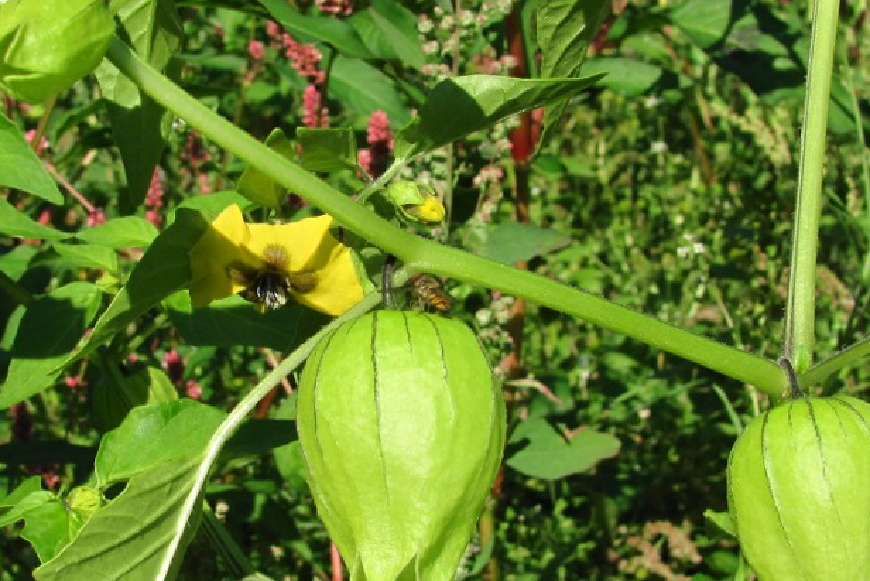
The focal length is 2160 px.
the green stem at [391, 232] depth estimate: 295 millimeters
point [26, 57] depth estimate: 267 millimeters
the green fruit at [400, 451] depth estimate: 291 millimeters
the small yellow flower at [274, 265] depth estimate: 347 millimeters
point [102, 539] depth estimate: 279 millimeters
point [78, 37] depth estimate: 269 millimeters
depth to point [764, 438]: 306 millimeters
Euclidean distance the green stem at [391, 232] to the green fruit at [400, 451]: 30 millimeters
